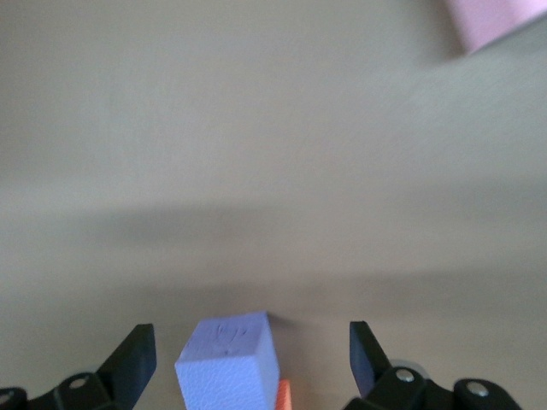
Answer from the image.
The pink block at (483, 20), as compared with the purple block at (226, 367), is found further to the right in the image.
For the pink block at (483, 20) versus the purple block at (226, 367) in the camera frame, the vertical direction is up.
